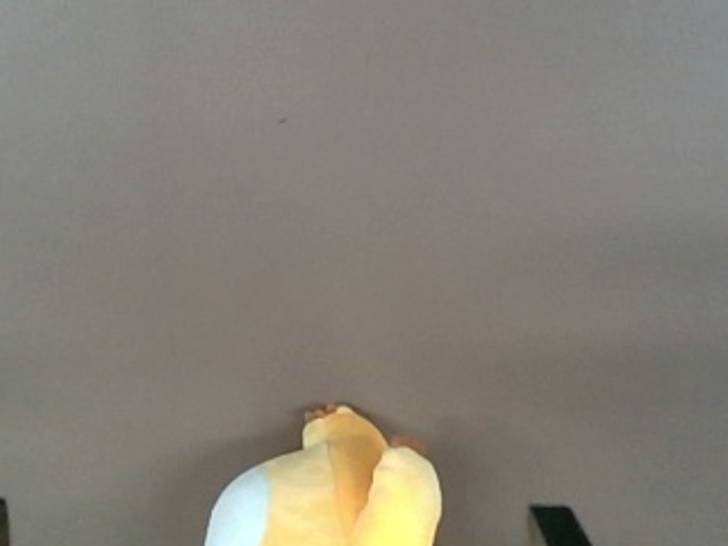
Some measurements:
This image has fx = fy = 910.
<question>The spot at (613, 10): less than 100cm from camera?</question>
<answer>Yes</answer>
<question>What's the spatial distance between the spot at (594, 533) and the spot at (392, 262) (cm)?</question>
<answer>25</answer>
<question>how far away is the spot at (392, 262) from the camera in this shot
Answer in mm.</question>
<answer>535</answer>
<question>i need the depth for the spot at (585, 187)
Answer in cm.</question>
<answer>53</answer>
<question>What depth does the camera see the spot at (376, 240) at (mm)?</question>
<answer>532</answer>
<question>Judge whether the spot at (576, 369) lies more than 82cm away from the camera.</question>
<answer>No</answer>
